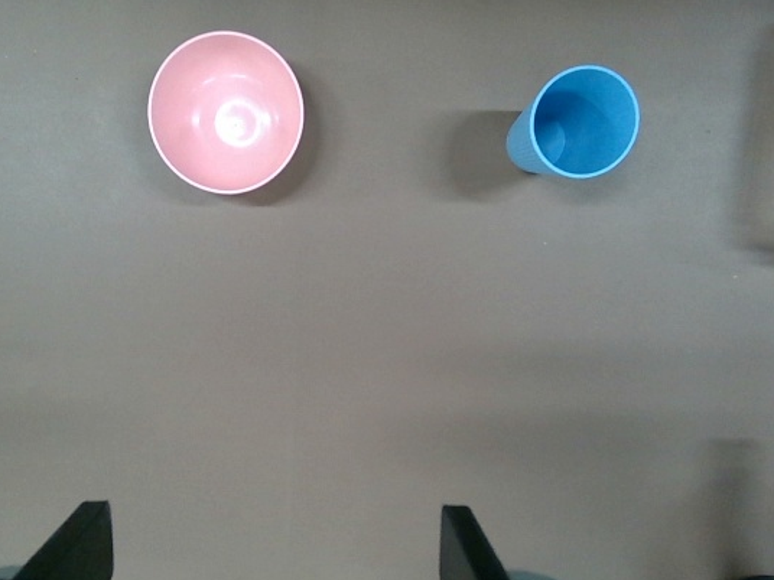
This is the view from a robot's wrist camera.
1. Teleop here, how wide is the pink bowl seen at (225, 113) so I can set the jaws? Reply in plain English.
Side to side, the width of the pink bowl seen at (225, 113) is about 135 mm.
